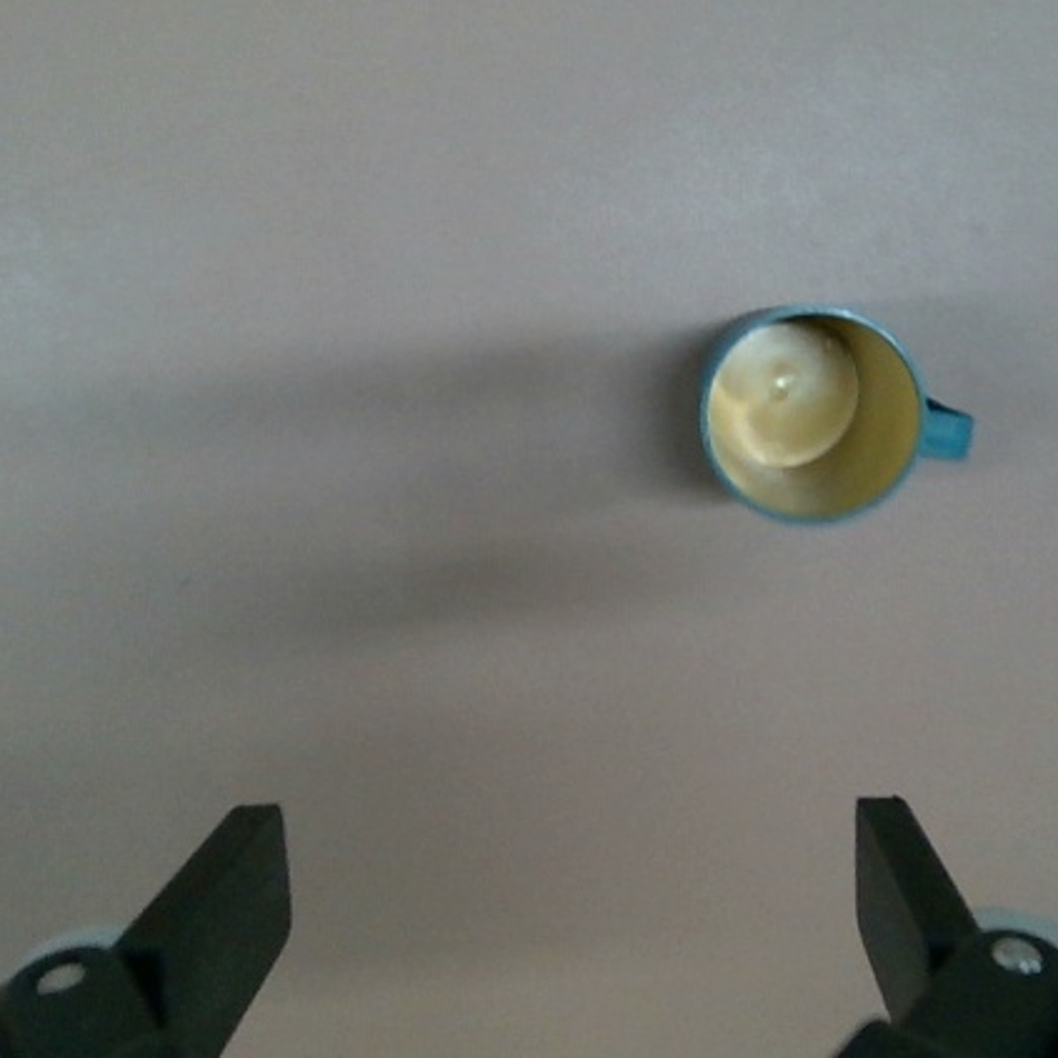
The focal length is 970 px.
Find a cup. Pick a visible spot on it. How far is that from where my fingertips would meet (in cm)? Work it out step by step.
Where the fingertips would meet: at (575, 814), depth ≈ 16.4 cm
Cup: at (819, 418), depth ≈ 45.4 cm
Forward = object depth − fingertip depth = 45.4 − 16.4 = 29.0 cm
Right of the fingertips ≈ 9.5 cm
Down from the fingertips ≈ -8.0 cm
Distance = √(forward² + right² + down²) = √(29.0² + 9.5² + (-8.0)²) = 31.5 cm
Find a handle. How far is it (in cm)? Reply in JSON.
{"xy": [946, 431], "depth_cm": 42.0}
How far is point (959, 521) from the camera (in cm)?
46.3
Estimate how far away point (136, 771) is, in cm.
49.6
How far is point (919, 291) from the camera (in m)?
0.444
